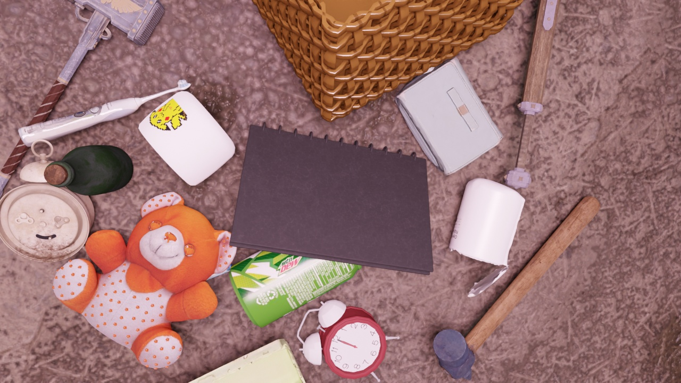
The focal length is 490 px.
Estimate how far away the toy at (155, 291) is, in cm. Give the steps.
Opposite edges: (199, 212), (104, 335)
Real size ≈ 17.8 cm
Apparent size = √((199 - 104)² + (335 - 212)²) = 155 px
Depth = focal length · real size / apparent size = 490 · 17.8 / 155 = 56.3 cm
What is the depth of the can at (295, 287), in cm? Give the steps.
Opposite edges: (252, 322), (360, 265)
Real size ≈ 14.9 cm
Apparent size = √((360 - 252)² + (322 - 265)²) = 122 px
Depth = focal length · real size / apparent size = 490 · 14.9 / 122 = 59.8 cm
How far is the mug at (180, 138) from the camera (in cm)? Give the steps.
Opposite edges: (158, 106), (216, 171)
Real size ≈ 10.0 cm
Apparent size = √((216 - 158)² + (171 - 106)²) = 87 px
Depth = focal length · real size / apparent size = 490 · 10.0 / 87 = 56.3 cm
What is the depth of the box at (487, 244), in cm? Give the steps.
Opposite edges: (497, 182), (468, 297)
Real size ≈ 15.5 cm
Apparent size = √((497 - 468)² + (297 - 182)²) = 119 px
Depth = focal length · real size / apparent size = 490 · 15.5 / 119 = 63.8 cm
